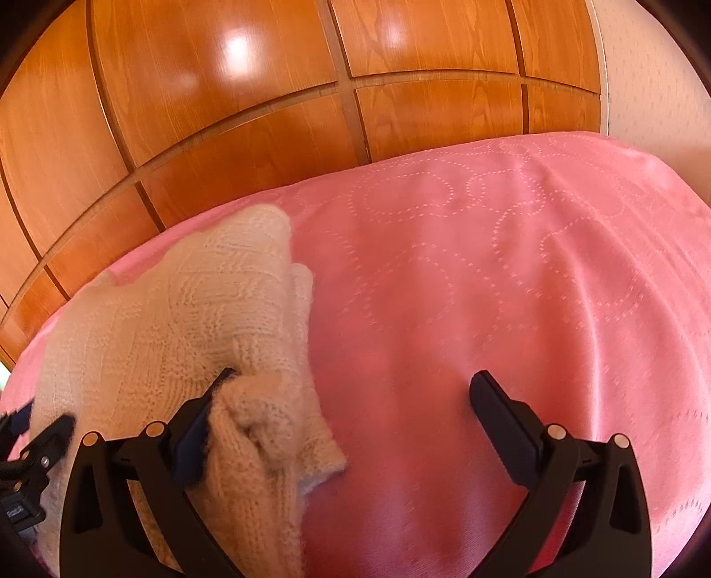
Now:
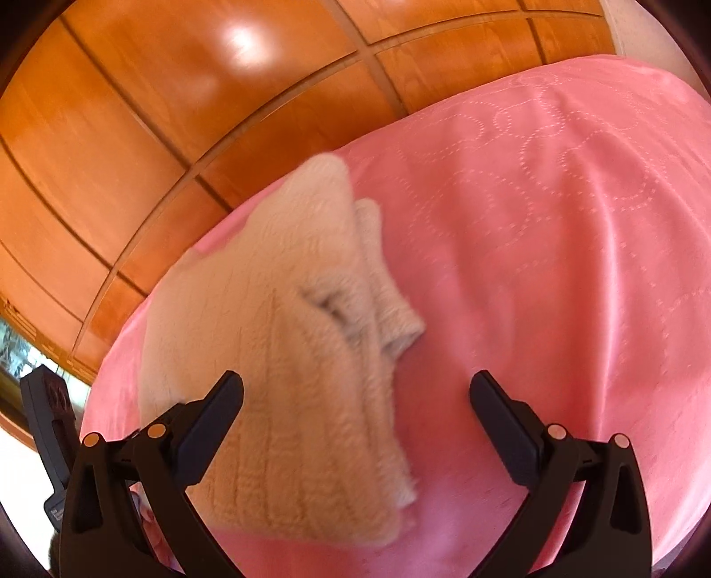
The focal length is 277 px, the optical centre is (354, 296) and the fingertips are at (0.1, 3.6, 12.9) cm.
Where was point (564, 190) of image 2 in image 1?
[543, 290]
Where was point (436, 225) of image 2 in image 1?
[378, 313]
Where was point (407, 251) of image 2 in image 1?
[335, 347]
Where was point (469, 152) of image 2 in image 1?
[433, 221]
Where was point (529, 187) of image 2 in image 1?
[501, 279]
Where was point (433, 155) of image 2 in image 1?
[389, 216]
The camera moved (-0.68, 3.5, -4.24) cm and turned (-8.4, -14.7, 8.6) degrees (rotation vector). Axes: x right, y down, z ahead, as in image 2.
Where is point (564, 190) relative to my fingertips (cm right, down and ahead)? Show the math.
In image 1: (543, 290)
Lens distortion: too large to triangulate
Depth: about 14.1 cm
Right of the camera: about 14.7 cm
Down from the camera: about -7.4 cm
Offset = (right, down, depth) - fingertips = (14.7, -7.4, 14.1) - (0.1, 3.6, 12.9) = (14.6, -11.0, 1.2) cm
Is that point where the fingertips would close? no
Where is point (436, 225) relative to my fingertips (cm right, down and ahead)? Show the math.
In image 1: (378, 313)
Lens distortion: too large to triangulate
Depth: about 19.6 cm
Right of the camera: about 6.1 cm
Down from the camera: about -5.4 cm
Offset = (right, down, depth) - fingertips = (6.1, -5.4, 19.6) - (0.1, 3.6, 12.9) = (6.0, -9.0, 6.7) cm
Is that point where the fingertips would close? no
